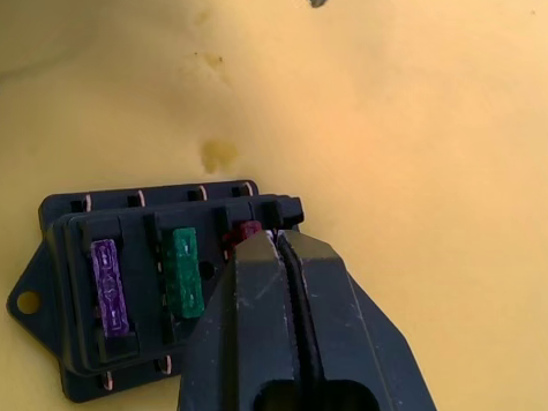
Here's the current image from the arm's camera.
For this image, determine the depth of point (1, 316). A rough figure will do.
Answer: Estimated at 10 cm.
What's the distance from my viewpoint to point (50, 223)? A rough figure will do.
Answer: I'd say 11 cm.
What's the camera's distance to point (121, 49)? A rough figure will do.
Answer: About 14 cm from the camera.
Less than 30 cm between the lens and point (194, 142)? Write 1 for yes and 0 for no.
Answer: 1
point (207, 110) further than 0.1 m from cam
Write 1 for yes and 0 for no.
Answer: 1
